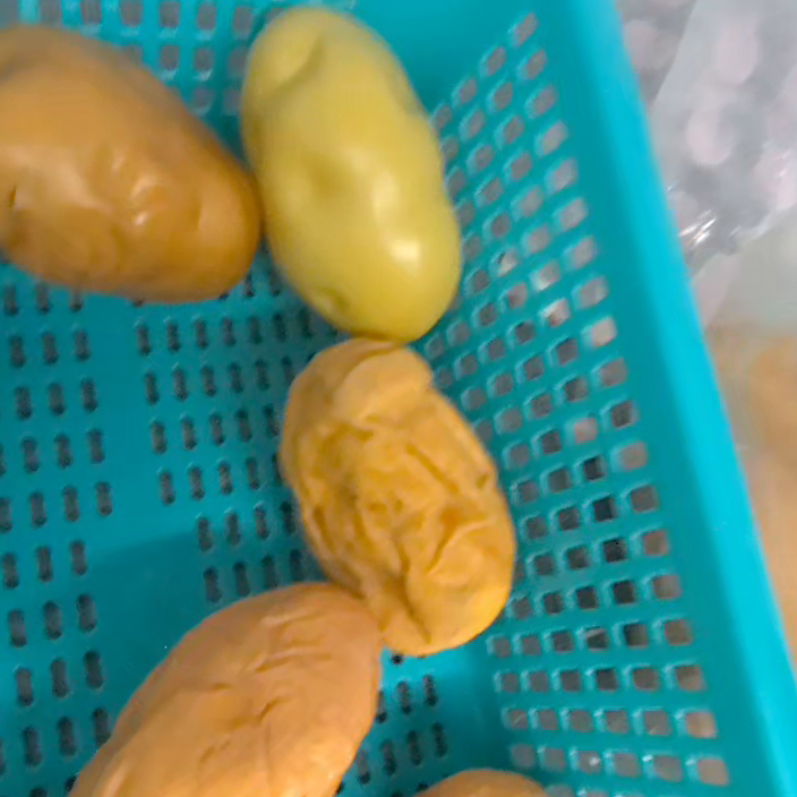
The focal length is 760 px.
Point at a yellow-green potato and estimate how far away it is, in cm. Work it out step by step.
Location: (349, 166)
Edge pixels: (260, 197), (440, 154)
Span in the image = sqrt((440 - 260)^2 + (197 - 154)^2) = 185 px
Actual span: about 5.3 cm
Depth = focal length * actual span / span in the image = 760 * 5.3 / 185 = 21.8 cm
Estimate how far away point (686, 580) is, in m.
0.18
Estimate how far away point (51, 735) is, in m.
0.21
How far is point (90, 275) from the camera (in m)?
0.20
